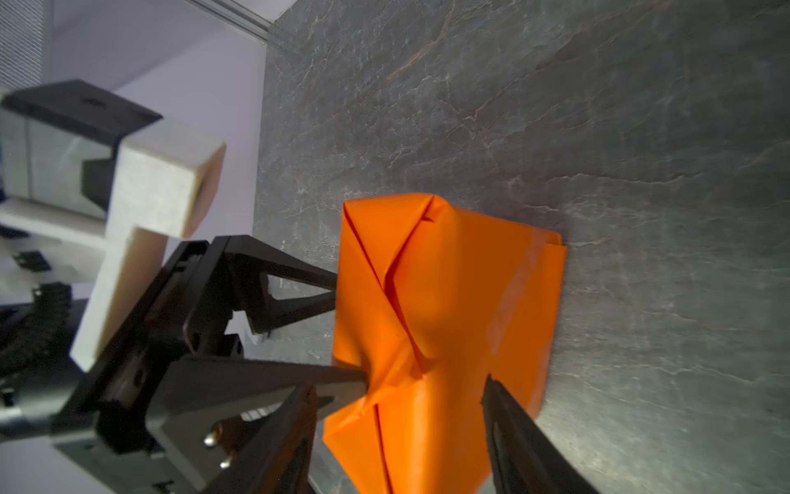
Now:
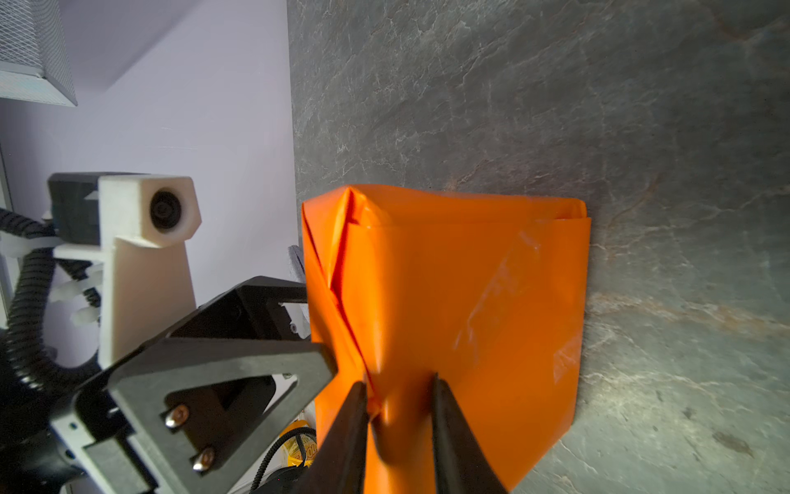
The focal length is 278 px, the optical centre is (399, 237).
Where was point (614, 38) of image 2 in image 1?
[463, 164]
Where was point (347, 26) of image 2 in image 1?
[316, 101]
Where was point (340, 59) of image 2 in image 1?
[308, 123]
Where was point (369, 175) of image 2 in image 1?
[322, 216]
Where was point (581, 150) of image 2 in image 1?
hidden
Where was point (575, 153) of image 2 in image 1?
hidden
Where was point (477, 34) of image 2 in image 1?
[400, 138]
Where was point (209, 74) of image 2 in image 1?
[185, 109]
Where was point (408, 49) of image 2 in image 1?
[358, 133]
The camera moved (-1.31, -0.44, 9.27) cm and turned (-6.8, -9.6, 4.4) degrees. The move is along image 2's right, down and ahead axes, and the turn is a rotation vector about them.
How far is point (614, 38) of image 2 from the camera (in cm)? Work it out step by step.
Same point in image 1: (463, 164)
Lens distortion: small, but non-square pixels can throw off triangulation
Depth ≈ 13.5 cm
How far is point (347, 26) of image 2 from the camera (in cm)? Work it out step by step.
Same point in image 1: (316, 101)
Lens distortion: small, but non-square pixels can throw off triangulation
Depth ≈ 33.6 cm
